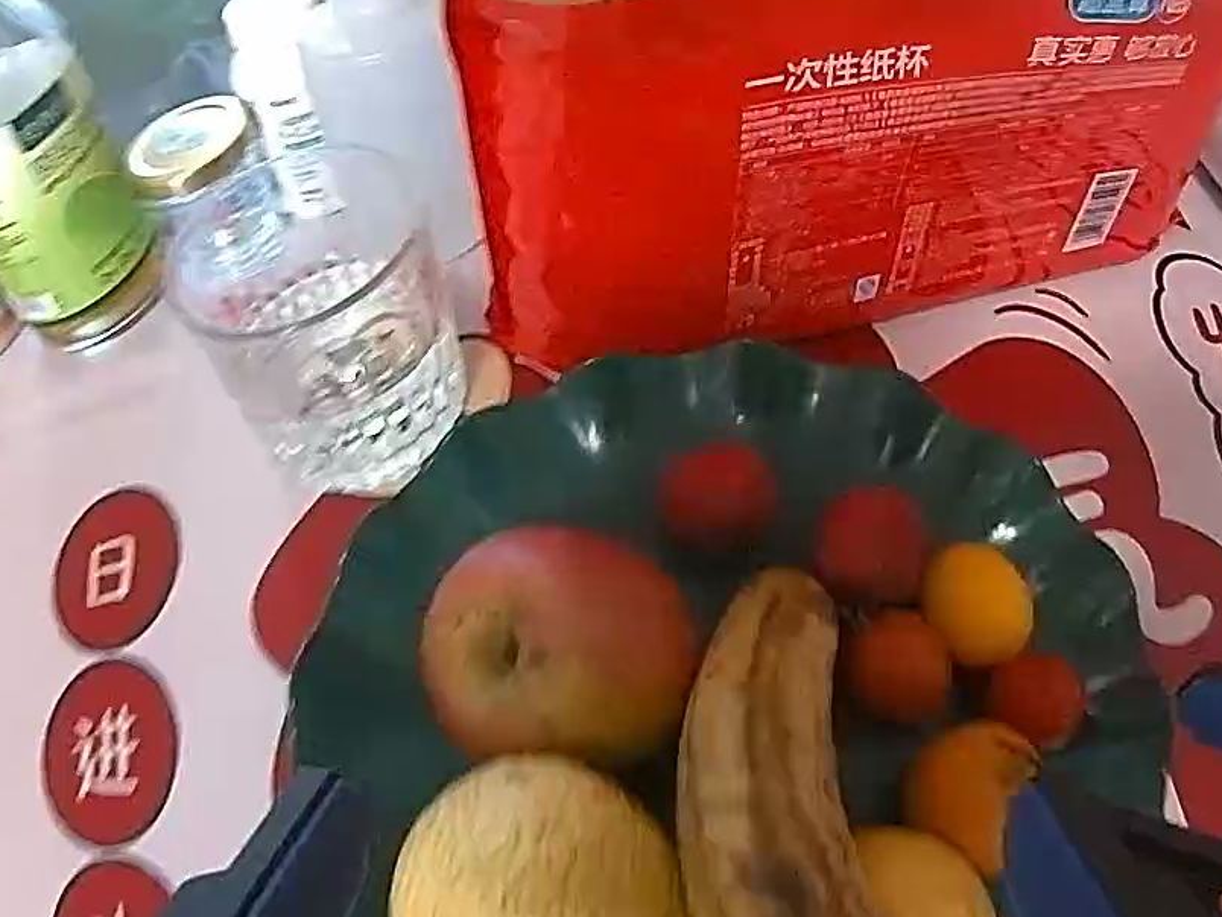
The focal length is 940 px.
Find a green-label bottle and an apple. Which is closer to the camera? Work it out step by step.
Green-label bottle: at (18, 143), depth ≈ 24.4 cm
Apple: at (555, 640), depth ≈ 20.6 cm
Comparison: 20.6 < 24.4
Answer: apple
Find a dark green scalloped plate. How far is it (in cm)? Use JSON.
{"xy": [1095, 558], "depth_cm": 25.5}
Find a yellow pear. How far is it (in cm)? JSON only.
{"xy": [535, 891], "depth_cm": 16.6}
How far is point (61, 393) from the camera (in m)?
0.323
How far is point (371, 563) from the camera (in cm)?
25.6
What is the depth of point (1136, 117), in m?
0.264
